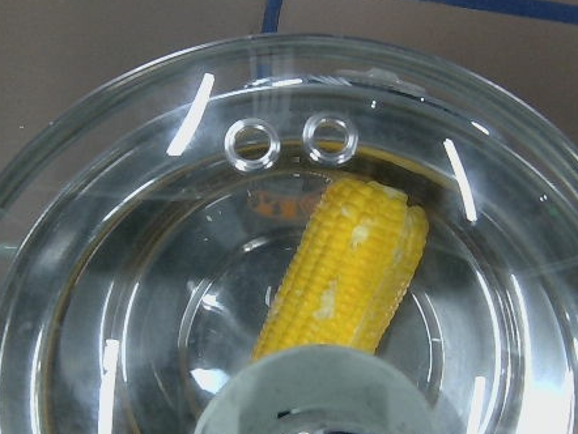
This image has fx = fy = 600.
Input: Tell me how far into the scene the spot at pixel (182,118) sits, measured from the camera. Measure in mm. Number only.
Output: 227
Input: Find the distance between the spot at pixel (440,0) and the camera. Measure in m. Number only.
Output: 0.336
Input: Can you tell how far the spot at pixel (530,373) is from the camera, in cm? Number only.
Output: 25.0
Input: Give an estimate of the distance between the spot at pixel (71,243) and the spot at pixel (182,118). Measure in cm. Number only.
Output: 6.2
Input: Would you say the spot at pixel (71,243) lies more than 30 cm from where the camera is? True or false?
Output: false
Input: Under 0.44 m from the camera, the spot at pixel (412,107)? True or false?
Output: true
